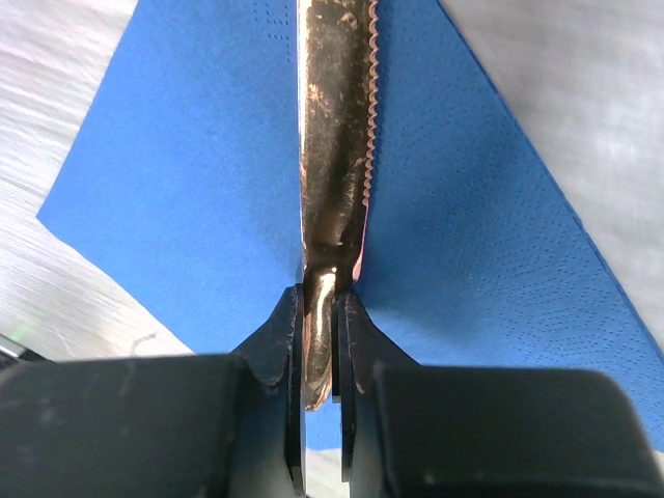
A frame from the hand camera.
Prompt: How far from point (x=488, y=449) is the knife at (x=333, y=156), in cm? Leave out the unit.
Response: 8.4

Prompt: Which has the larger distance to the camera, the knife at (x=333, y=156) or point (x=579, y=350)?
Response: point (x=579, y=350)

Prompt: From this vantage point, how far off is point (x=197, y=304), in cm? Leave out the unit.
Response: 19.6

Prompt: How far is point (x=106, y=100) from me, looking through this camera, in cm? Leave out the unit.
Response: 13.5

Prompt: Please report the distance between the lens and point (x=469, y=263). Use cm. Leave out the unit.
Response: 11.9

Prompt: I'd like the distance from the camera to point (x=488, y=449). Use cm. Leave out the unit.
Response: 3.0

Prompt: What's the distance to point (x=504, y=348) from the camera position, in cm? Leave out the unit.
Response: 13.6

